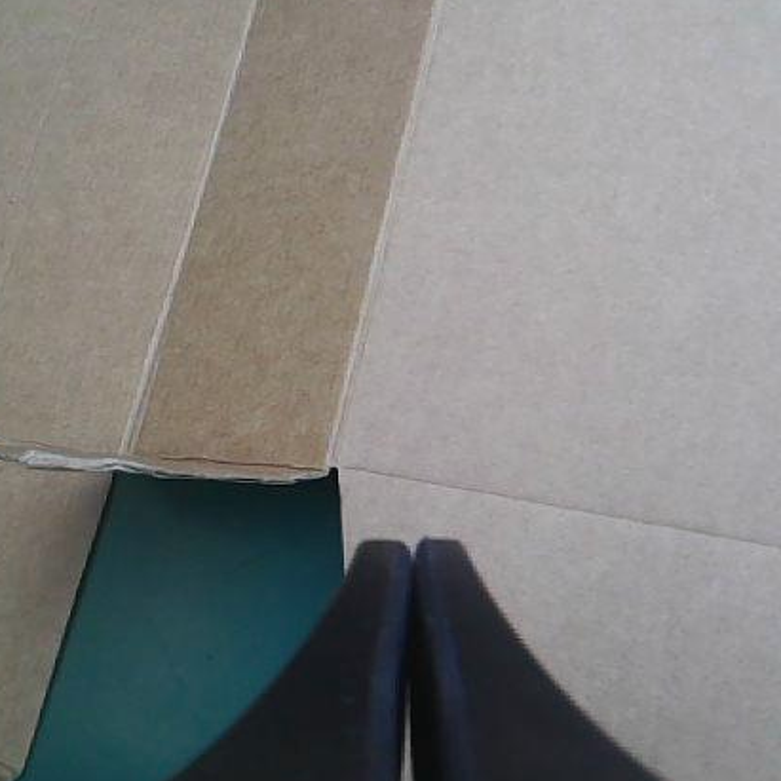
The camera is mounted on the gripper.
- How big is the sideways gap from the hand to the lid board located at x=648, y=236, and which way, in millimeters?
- 74 mm right
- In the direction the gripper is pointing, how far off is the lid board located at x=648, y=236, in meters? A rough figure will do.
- 0.18 m
